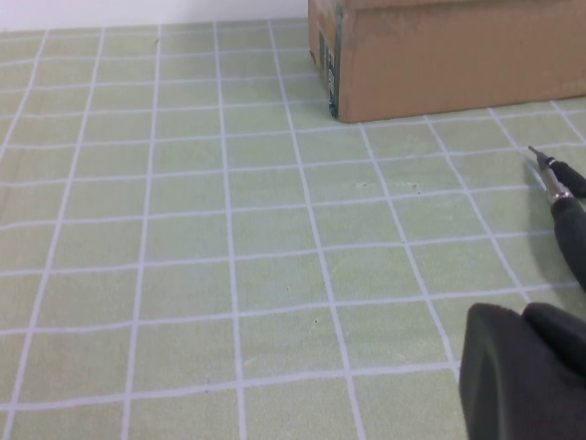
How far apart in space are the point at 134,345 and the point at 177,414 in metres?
0.04

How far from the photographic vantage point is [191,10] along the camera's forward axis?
552 millimetres

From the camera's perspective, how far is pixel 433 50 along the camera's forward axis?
1.321 feet

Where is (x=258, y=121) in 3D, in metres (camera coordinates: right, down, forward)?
(-0.025, -0.071, 0.437)

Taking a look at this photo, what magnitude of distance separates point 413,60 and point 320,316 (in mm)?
198

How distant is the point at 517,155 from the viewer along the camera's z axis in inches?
15.85

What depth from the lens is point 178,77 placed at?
19.14 inches

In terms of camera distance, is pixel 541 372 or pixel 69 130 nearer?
pixel 541 372

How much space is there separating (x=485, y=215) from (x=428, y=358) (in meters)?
0.11

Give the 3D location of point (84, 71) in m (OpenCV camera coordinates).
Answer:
(-0.170, -0.121, 0.494)

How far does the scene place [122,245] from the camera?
339mm

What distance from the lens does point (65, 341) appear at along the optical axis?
290 millimetres

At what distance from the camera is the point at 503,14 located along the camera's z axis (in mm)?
394

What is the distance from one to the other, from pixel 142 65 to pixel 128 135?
10.3cm

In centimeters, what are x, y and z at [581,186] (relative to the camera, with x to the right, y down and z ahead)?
(17.2, -2.0, 36.9)

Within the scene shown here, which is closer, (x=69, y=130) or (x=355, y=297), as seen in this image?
(x=355, y=297)

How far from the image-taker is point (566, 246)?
1.066 ft

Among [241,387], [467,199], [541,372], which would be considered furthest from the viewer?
[467,199]

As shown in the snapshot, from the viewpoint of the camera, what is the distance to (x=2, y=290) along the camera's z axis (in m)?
0.31

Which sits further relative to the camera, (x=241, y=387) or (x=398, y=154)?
(x=398, y=154)

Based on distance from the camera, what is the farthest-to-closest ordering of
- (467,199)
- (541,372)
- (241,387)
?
(467,199)
(241,387)
(541,372)

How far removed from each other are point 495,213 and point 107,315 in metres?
0.23

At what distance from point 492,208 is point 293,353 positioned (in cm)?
15.8
